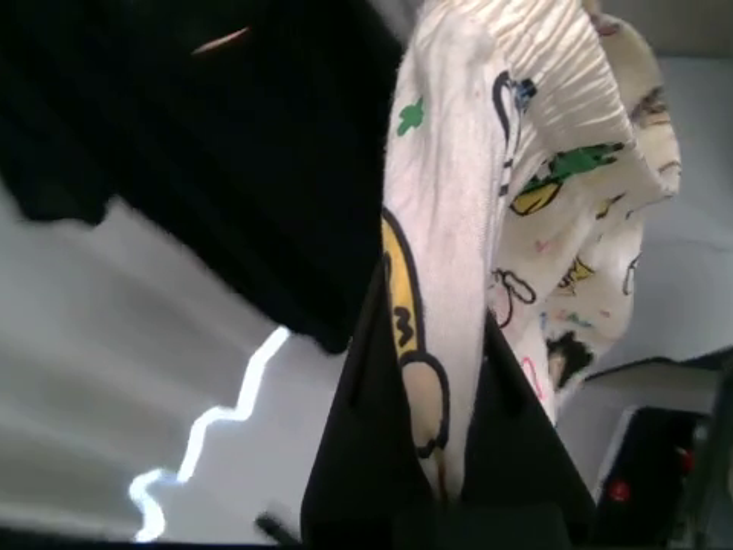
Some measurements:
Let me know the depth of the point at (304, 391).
~1221 mm
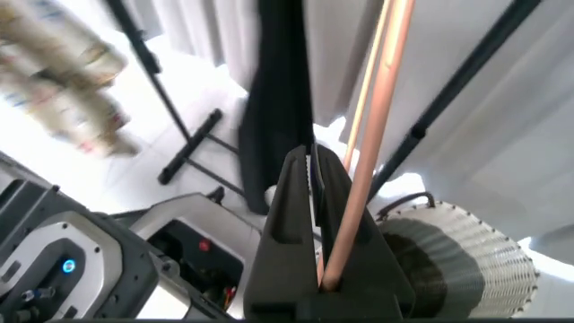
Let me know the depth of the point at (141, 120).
~1291 mm
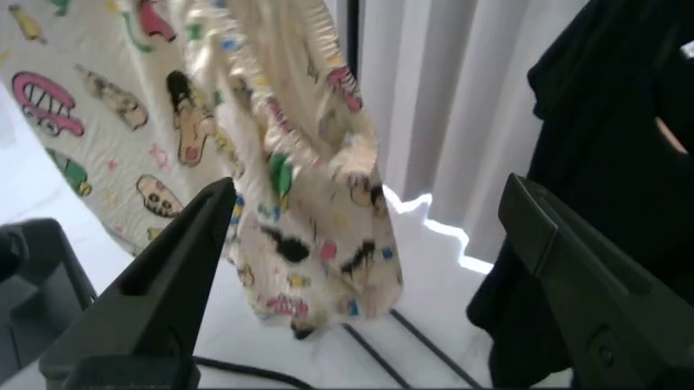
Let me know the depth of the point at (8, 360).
~326 mm
